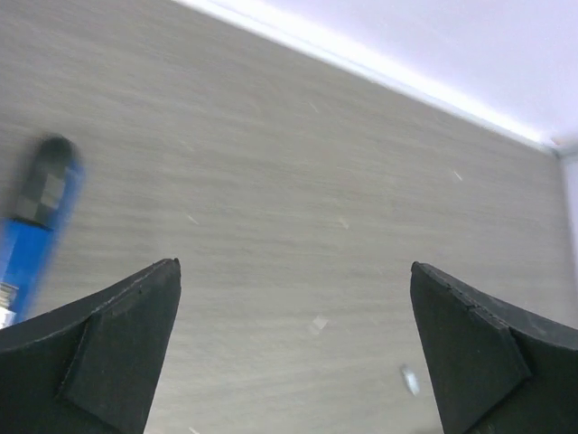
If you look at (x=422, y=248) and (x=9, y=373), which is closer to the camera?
(x=9, y=373)

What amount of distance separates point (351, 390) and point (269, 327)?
0.426 feet

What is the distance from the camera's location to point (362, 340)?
456mm

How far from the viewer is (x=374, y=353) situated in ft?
1.514

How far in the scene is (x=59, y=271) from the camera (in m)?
0.307

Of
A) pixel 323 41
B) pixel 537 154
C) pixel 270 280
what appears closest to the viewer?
pixel 270 280

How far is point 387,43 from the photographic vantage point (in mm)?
506

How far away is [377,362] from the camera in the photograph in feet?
1.514

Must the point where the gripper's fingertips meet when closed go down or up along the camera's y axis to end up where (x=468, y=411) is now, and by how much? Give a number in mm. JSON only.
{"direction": "down", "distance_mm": 30}

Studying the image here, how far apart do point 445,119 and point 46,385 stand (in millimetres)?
659

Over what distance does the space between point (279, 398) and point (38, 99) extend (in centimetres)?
34.4

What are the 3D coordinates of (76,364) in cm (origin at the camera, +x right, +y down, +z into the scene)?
(-4.3, 3.0, 8.0)

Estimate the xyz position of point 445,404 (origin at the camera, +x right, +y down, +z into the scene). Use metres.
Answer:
(0.045, 0.054, 0.110)

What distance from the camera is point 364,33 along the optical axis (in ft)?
1.601

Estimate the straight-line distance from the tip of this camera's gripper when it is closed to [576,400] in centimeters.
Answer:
10.1

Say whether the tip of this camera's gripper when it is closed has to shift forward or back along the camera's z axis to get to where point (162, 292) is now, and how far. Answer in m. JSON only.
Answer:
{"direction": "back", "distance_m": 0.021}

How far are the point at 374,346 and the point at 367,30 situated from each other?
0.387 metres

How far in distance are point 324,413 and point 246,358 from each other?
0.114 metres

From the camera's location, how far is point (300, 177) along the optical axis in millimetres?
447

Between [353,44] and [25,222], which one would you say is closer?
[25,222]

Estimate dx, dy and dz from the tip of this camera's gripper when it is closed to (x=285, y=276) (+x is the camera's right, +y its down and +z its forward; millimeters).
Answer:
(-5, 44, 266)

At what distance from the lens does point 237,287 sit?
0.383 m

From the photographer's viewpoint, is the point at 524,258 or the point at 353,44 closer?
the point at 353,44

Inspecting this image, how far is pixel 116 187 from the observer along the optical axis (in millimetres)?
341

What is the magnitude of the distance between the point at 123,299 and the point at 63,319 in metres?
0.016

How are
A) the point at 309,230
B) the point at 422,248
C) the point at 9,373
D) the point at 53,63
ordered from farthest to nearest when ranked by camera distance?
1. the point at 422,248
2. the point at 309,230
3. the point at 53,63
4. the point at 9,373

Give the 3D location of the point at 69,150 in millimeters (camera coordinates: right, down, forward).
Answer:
(-149, -45, 268)
